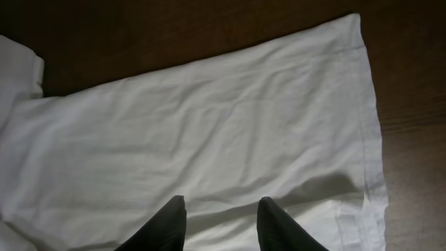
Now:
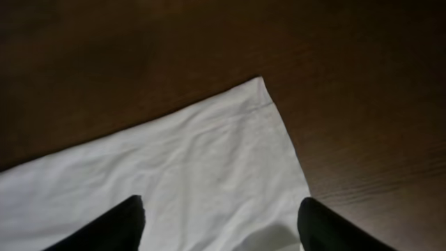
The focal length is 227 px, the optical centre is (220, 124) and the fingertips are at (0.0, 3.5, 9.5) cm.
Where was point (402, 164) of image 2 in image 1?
out of view
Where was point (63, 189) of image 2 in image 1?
[136, 114]
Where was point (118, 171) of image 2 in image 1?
[190, 102]
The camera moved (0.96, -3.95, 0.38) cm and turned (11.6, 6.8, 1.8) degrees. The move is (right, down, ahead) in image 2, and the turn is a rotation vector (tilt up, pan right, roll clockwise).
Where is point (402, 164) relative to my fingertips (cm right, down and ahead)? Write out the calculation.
Same point in image 1: out of view, so can't triangulate
Depth by eye ≈ 25.4 cm
Right of the camera ≈ 20.6 cm
Down from the camera ≈ 4.6 cm
From the fingertips = (right, down, depth) − fingertips = (20.6, 4.6, 25.4) − (0.0, 3.5, 9.5) = (20.6, 1.1, 15.9) cm
Is that point where the fingertips would close? no
